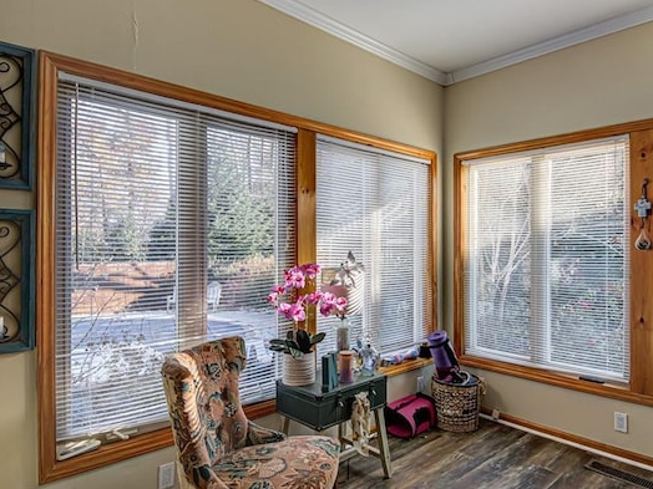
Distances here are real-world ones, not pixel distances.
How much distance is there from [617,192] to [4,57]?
3596 mm

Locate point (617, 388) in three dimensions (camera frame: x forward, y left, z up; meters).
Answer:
(2.87, -2.03, -1.01)

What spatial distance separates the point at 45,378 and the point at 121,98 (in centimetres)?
135

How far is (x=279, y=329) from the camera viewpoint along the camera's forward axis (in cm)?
284

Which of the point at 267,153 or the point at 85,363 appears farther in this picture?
the point at 267,153

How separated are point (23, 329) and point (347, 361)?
5.30 ft

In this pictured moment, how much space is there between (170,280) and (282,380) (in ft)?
2.90

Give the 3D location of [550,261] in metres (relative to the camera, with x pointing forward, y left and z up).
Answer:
(3.30, -1.77, -0.14)

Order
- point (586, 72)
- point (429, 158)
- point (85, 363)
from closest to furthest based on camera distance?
point (85, 363), point (586, 72), point (429, 158)

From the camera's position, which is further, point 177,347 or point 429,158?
point 429,158

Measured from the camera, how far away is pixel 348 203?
10.8 feet

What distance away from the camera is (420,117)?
3.80 meters

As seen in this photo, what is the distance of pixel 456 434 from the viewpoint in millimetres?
3305

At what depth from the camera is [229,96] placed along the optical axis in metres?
2.59

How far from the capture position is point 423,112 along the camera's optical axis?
12.5ft

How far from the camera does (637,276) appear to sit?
280 cm

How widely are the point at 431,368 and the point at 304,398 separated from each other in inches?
71.0

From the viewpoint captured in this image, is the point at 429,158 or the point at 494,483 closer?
the point at 494,483

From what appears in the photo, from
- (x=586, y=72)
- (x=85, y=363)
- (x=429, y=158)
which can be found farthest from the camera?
(x=429, y=158)

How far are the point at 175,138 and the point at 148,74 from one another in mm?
336

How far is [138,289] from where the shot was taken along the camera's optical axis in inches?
88.8

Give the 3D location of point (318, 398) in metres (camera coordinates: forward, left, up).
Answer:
(2.38, 0.04, -0.85)

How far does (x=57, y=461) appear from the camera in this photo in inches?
78.5
